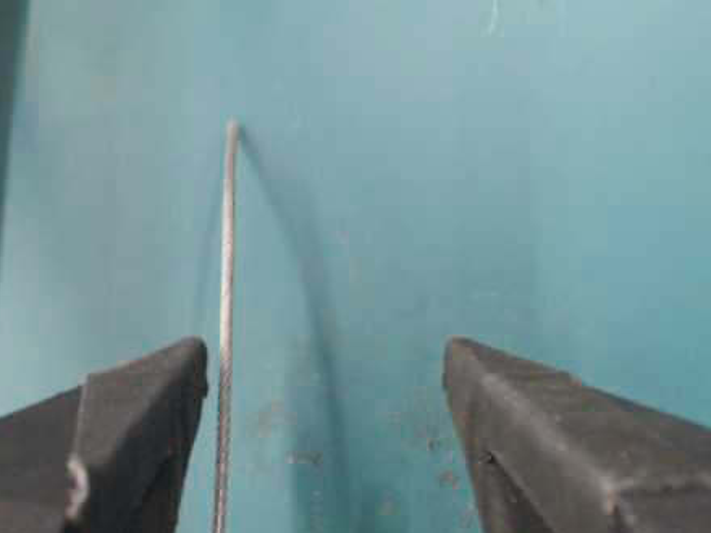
Prompt: For this image, determine the depth of the spot at pixel [197, 256].
[1] 20.3 cm [2] 130.6 cm [3] 70.2 cm [4] 37.7 cm
Response: 1

Prompt: How long would a straight line from the spot at pixel [514, 323] to the spot at pixel [12, 162] be?
[1] 10.3 cm [2] 16.0 cm
Response: 1

Prompt: Work out how far the spot at pixel [320, 409] is from the camera's viewpoint.
[1] 35.8 cm [2] 19.6 cm
Response: 2

Prompt: Tell me how far into the scene the spot at pixel [314, 210] sits, measured from the camera.
[1] 20.7 cm [2] 13.6 cm [3] 31.3 cm
Response: 1

Prompt: At what distance from the camera does the spot at pixel [514, 323] appear?
[1] 9.6 cm [2] 20.4 cm
Response: 2

Prompt: how far between the spot at pixel [679, 4] and the spot at pixel [320, 409]
[1] 5.6 cm [2] 2.8 cm [3] 1.4 cm [4] 11.3 cm
Response: 4

Prompt: I'm wondering how far the spot at pixel [197, 256] is from the spot at pixel [314, 210].
[1] 2.4 cm [2] 1.4 cm [3] 4.4 cm [4] 0.8 cm
Response: 1

Prompt: I'd like the distance from the camera to the spot at pixel [635, 249].
[1] 4.0 cm [2] 7.0 cm [3] 12.1 cm [4] 20.9 cm
Response: 4

